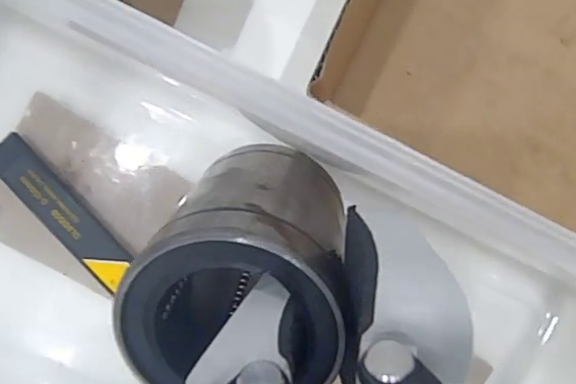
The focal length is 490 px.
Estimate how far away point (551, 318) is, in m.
0.21
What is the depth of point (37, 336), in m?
0.20
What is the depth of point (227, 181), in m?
0.12
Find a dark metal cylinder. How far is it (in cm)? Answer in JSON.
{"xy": [266, 209], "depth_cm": 10.8}
